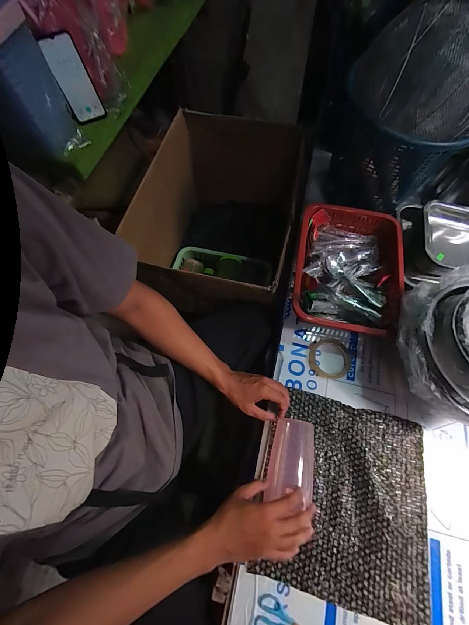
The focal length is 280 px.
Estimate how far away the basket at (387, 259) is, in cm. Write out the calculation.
Edges: (349, 208), (349, 331)
Real span parallel to the image plane ≈ 31.4 cm
Span in the image = 331 - 208 = 123 px
Depth = focal length * real span / span in the image = 280 * 31.4 / 123 = 71.5 cm
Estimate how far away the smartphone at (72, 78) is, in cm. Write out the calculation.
Edges: (51, 35), (93, 121)
Real span parallel to the image plane ≈ 20.3 cm
Span in the image = sqrt((93 - 51)^2 + (121 - 35)^2) = 96 px
Depth = focal length * real span / span in the image = 280 * 20.3 / 96 = 59.2 cm
